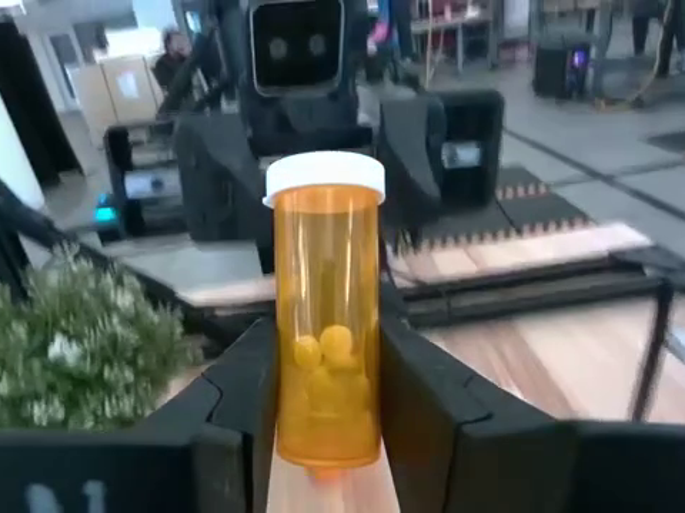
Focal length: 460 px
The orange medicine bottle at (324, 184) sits 9.3 cm from the camera.
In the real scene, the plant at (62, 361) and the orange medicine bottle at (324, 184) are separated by 26.2 cm, point to point.
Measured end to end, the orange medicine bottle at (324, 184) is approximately 6.3 cm.
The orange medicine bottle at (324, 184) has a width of 2.1 cm.
